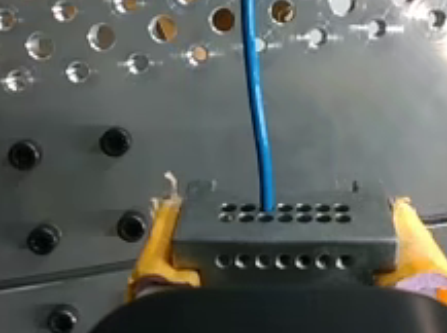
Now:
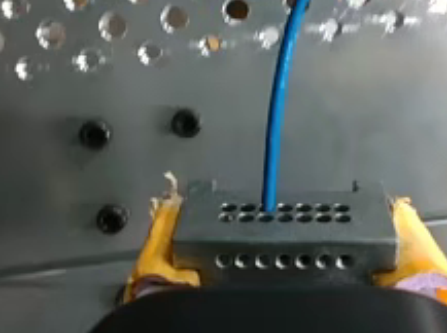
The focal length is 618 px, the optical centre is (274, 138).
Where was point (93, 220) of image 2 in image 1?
[25, 241]
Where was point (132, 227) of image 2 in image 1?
[64, 245]
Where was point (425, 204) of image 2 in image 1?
hidden
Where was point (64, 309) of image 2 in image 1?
out of view
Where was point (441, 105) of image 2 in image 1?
[365, 122]
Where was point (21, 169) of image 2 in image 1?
out of view
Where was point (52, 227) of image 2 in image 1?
out of view
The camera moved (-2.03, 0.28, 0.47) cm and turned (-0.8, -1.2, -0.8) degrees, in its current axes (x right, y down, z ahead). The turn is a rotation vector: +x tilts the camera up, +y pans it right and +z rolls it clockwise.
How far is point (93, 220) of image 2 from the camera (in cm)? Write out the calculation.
Match in image 1: (25, 241)
Lens distortion: small
Corrected for the turn = (25, 241) rotated by (0.8, 1.2, 0.8) degrees = (39, 228)
Parallax in x = 39 - 93 = -54 px
Pixels from centre = 39 - 274 = -235 px
Depth = (focal length × move right - pixels from centre × move ahead) / parallax = (618 × (-2.03) - (-235) × 0.47) / (-54) = (-1254.54 - (-110.45)) / (-54) = -1144.09 / (-54) = 21.2 cm
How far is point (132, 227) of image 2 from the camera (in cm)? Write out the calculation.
Match in image 1: (64, 245)
Lens distortion: small
Corrected for the turn = (64, 245) rotated by (0.8, 1.2, 0.8) degrees = (77, 233)
Parallax in x = 77 - 132 = -55 px
Pixels from centre = 77 - 274 = -197 px
Depth = (focal length × move right - pixels from centre × move ahead) / parallax = (618 × (-2.03) - (-197) × 0.47) / (-55) = (-1254.54 - (-92.59)) / (-55) = -1161.95 / (-55) = 21.1 cm
